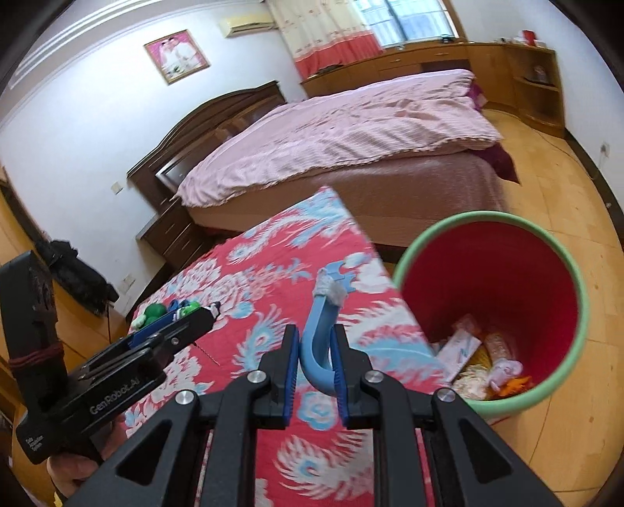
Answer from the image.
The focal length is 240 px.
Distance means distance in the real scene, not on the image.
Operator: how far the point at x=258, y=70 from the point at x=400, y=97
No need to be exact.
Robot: 2.3 meters
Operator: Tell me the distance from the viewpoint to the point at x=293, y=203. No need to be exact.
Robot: 0.9 meters
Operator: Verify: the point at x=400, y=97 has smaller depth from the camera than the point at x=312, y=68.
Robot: yes
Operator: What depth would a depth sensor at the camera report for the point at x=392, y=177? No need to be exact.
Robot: 0.6 meters
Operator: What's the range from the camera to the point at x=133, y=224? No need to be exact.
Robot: 1.6 meters
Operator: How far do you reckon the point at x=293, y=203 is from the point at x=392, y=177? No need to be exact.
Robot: 0.4 meters
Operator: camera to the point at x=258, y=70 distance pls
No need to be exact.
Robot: 2.1 meters
